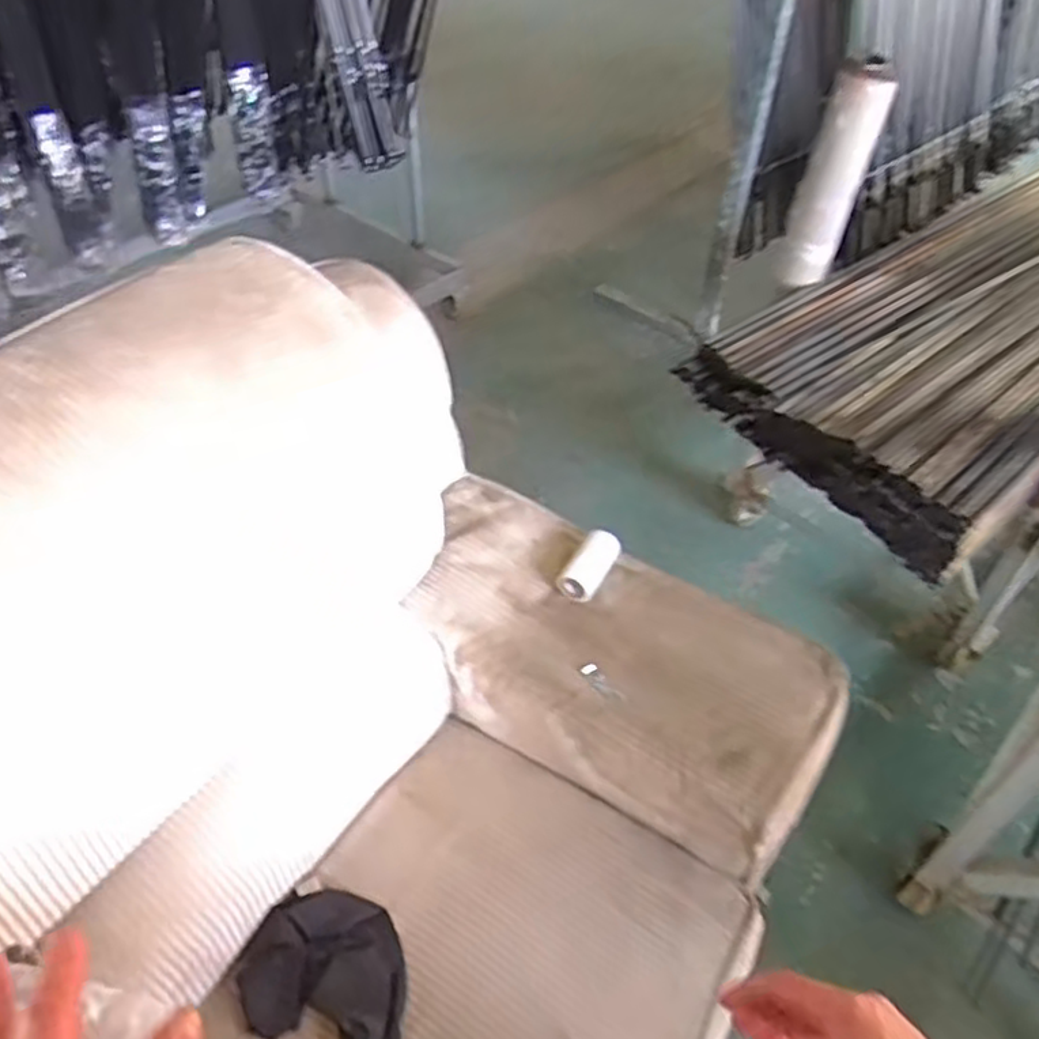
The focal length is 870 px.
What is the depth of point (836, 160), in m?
1.505
